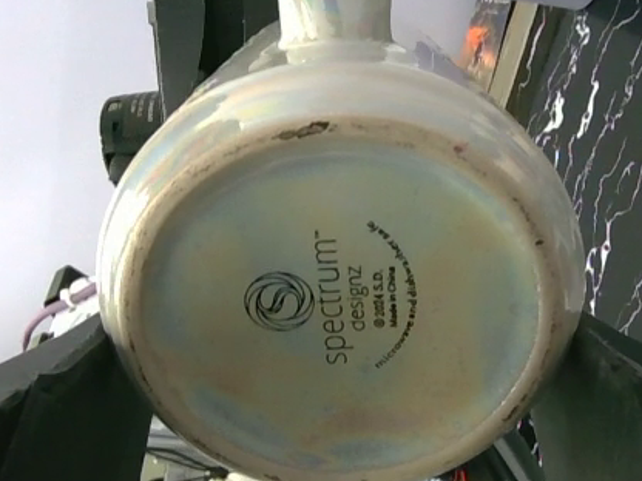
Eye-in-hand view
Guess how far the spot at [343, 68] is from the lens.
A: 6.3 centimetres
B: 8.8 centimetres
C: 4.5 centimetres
B
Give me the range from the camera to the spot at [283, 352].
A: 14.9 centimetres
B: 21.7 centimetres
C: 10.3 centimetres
C
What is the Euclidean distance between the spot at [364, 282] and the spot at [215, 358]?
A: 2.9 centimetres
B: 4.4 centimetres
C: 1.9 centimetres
A
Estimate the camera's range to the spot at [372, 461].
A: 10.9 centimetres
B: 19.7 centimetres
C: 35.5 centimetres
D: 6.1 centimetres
A
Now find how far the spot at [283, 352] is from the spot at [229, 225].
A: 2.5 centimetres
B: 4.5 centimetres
A
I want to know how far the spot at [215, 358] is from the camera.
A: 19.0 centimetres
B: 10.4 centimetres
B
